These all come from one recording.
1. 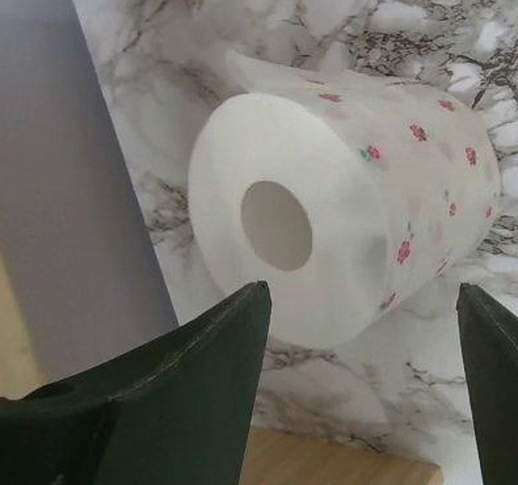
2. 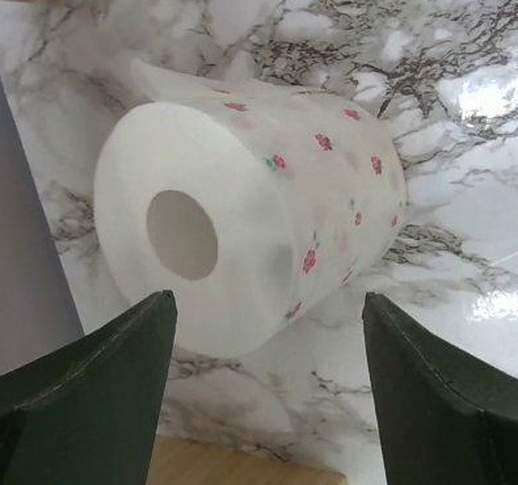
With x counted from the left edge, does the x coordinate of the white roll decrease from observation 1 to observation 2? Yes
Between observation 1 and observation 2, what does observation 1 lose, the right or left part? Right
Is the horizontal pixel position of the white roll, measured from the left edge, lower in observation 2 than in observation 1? Yes
